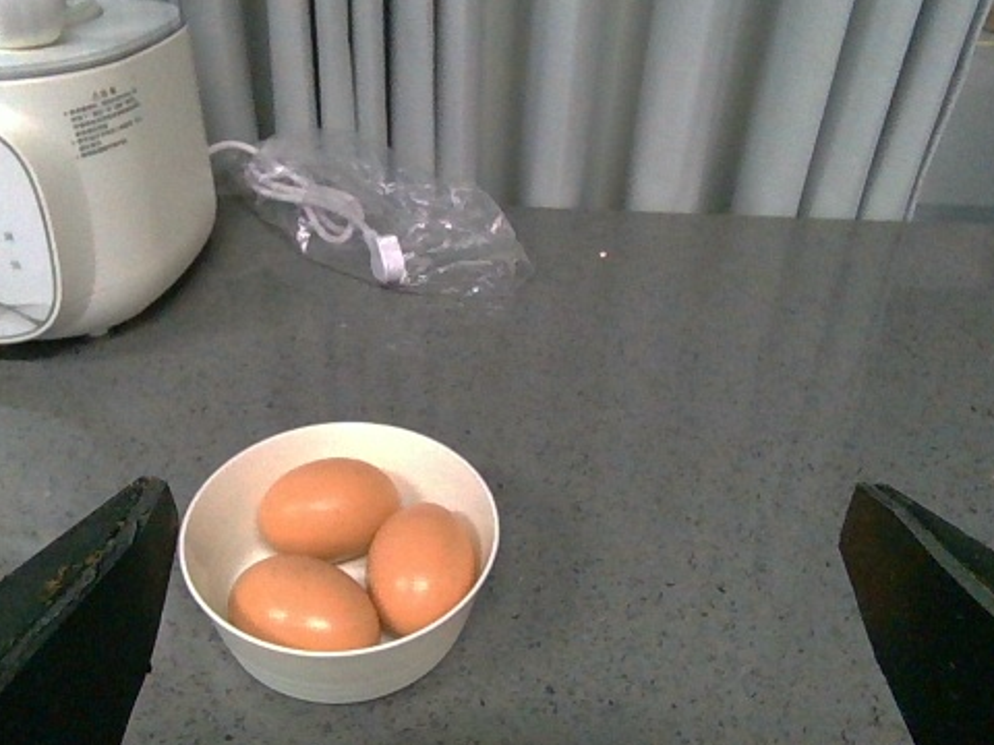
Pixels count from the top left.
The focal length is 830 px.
Estimate the straight-line distance from the gripper tips to the white bowl located at (456, 609).

20.2 centimeters

